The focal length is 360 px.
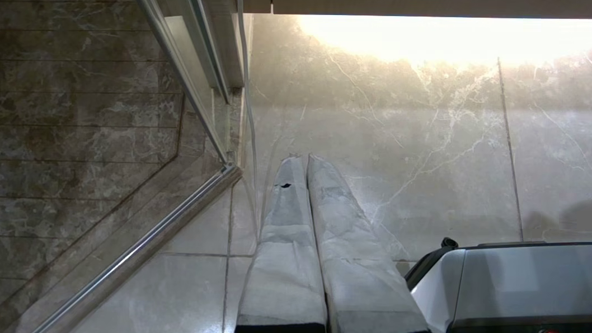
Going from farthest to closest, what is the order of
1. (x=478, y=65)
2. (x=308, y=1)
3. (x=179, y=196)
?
(x=478, y=65) → (x=179, y=196) → (x=308, y=1)

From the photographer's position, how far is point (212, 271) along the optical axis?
2.272 feet

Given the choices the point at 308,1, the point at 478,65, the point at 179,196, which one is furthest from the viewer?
the point at 478,65

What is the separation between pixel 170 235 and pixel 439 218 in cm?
54.8

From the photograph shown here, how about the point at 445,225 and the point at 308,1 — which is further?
the point at 445,225

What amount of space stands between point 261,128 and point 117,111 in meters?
0.319

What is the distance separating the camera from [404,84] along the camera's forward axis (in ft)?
2.753

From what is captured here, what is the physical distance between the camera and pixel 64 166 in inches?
28.37

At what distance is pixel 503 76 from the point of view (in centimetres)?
85.2

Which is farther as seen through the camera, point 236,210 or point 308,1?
point 236,210

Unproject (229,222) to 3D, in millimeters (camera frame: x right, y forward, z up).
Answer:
(-139, 726, -116)

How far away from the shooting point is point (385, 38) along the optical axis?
2.864ft

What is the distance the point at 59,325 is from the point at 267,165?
0.501 metres

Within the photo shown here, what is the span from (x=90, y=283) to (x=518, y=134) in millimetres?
928

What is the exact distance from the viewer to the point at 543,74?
0.856 meters

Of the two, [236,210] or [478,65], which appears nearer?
[236,210]

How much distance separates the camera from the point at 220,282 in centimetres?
68.7

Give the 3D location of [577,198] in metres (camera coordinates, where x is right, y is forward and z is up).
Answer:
(0.577, 0.771, -0.068)

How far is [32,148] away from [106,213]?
0.748 feet

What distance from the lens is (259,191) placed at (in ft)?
2.464

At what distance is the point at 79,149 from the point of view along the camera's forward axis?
73.6 centimetres

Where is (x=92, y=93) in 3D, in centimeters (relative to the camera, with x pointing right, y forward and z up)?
(-45.7, 78.0, 16.2)

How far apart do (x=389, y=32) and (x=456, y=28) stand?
159mm
